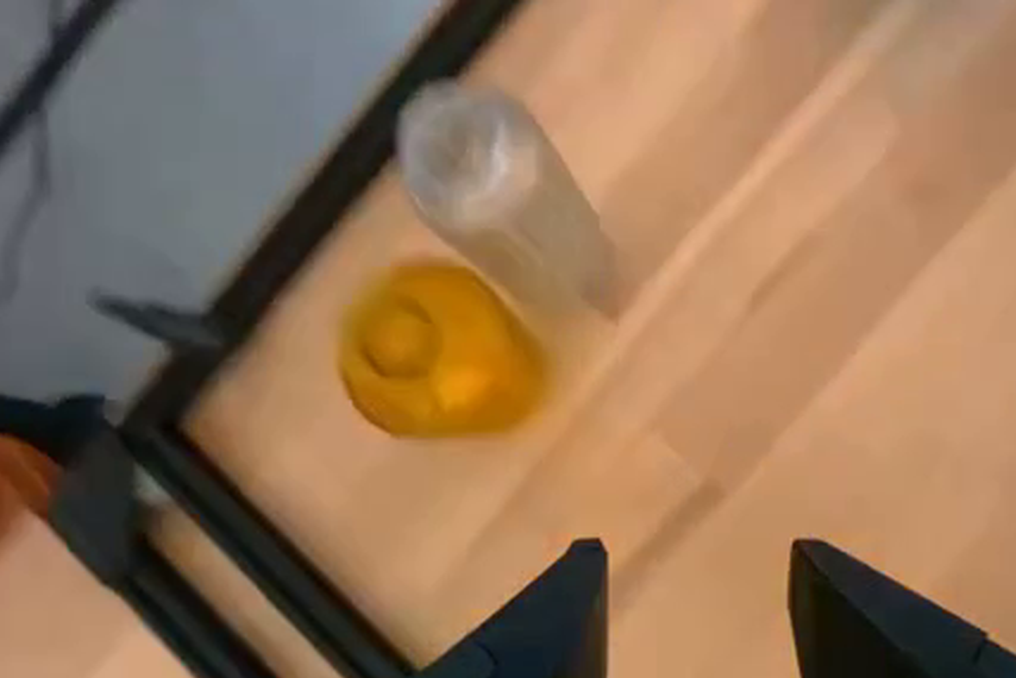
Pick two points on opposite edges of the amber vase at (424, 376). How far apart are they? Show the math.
Real size ≈ 6.8 cm
Opposite edges: (376, 425), (500, 300)
Size in pixels = √((500 - 376)² + (425 - 300)²) = 176 px
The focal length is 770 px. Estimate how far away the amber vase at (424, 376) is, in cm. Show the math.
Distance = focal length × real size / size in pixels = 770 × 6.8 / 176 = 29.8 cm
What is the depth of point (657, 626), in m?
0.359
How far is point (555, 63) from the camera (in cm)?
38.6
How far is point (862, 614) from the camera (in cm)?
8.0
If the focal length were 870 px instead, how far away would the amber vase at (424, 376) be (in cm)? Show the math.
Distance = focal length × real size / size in pixels = 870 × 6.8 / 176 = 33.6 cm
